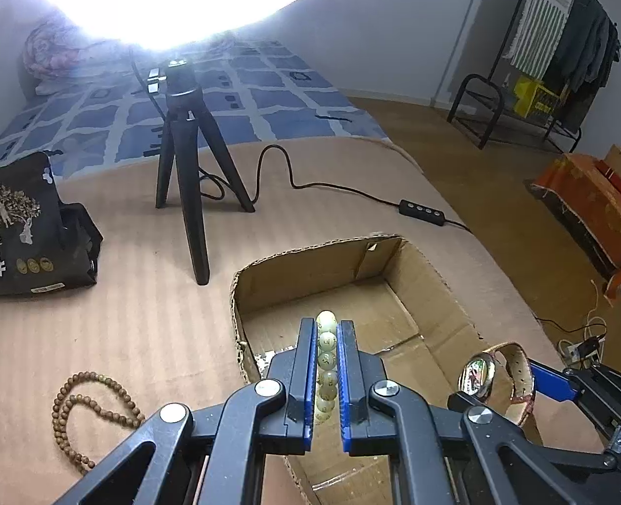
Distance of pixel <199, 291> from camera < 20 centimetres?
no
Tell me the distance between pixel <199, 291> and pixel <276, 480>. Don't use digits.
eighteen centimetres
What's the z-distance of pixel <423, 166> from the camera? Don't use digits.
one hundred twenty centimetres
Roughly how far is pixel <478, 225> from pixel <250, 296> in the actual scene? Don't use digits.
one hundred two centimetres
How far off is pixel <532, 254> from whoever took this picture? Don't use digits.
ninety-four centimetres
Which one is deeper in the image, pixel <560, 395> or pixel <250, 296>?
pixel <250, 296>
What's the depth to pixel <478, 225>? Don't use digits.
one hundred centimetres
depth from camera for pixel <276, 480>
Don't use digits.
eighteen centimetres
